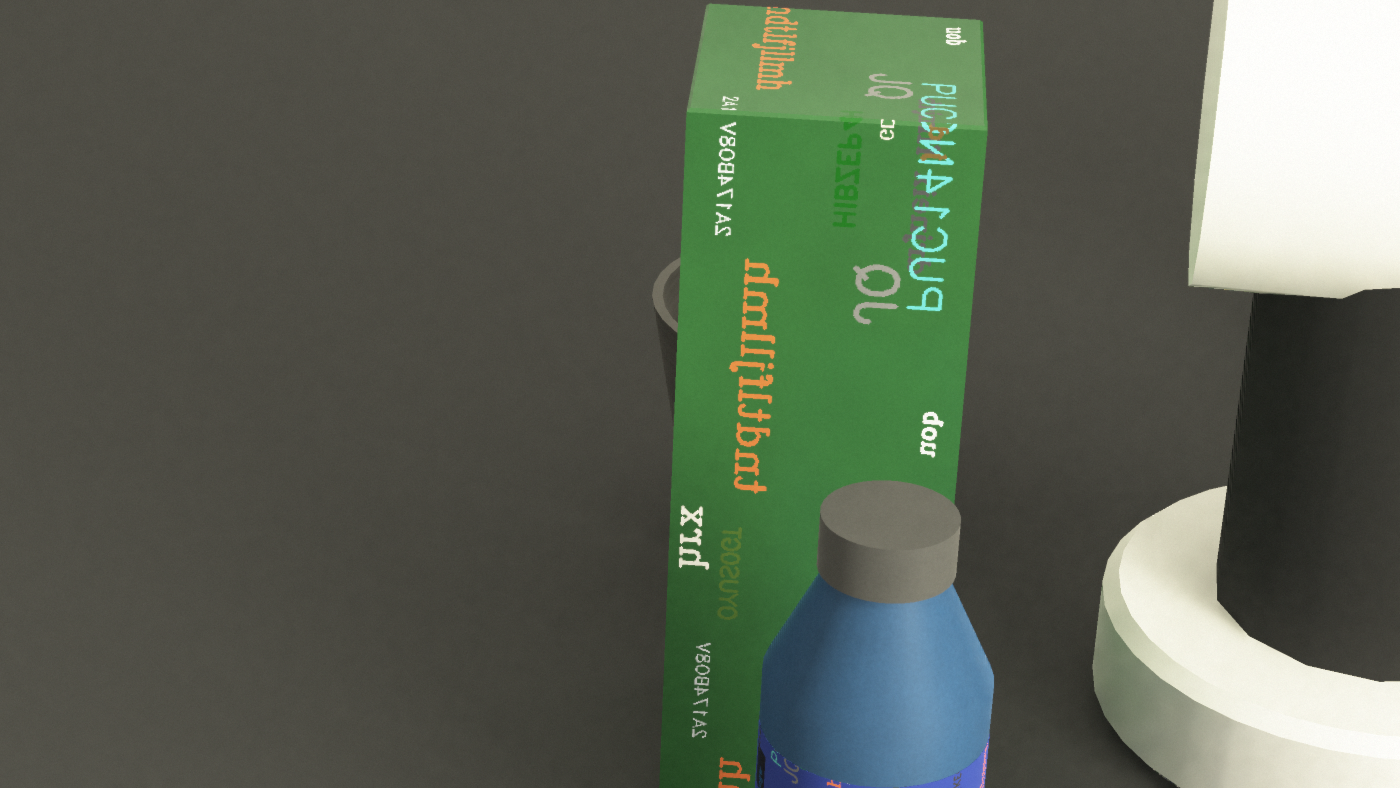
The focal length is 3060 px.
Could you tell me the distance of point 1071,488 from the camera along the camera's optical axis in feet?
3.062

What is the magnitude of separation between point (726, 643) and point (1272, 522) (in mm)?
145

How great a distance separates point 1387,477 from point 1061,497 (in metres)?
0.186

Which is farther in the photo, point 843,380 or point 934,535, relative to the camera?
point 843,380

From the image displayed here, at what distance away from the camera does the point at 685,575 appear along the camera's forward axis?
737mm

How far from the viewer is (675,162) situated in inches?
45.11

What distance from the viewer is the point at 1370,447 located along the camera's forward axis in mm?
750

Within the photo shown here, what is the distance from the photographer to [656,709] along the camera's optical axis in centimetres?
81.6

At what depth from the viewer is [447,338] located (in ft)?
3.305

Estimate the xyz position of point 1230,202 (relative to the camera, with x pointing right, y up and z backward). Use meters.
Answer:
(0.124, 0.045, -0.714)

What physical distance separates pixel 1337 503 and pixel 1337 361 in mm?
38

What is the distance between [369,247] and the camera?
3.504 feet

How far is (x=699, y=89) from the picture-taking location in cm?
69.3

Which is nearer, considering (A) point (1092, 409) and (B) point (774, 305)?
(B) point (774, 305)

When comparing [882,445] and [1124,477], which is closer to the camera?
[882,445]

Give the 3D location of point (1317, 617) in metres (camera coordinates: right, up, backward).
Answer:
(0.156, -0.057, -0.775)

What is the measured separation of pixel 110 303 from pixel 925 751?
1.497 feet
